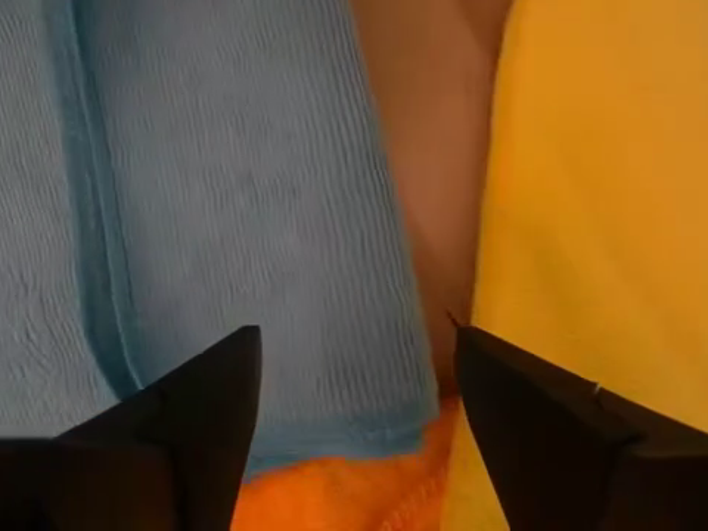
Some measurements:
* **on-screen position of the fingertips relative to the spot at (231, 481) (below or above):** above
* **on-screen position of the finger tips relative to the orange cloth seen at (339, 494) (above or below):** above
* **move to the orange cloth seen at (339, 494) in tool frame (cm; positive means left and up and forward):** +0.6, -5.2, +0.9
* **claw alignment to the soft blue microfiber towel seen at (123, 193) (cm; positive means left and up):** +7.7, +2.5
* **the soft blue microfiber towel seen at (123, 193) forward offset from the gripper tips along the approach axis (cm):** 6.0
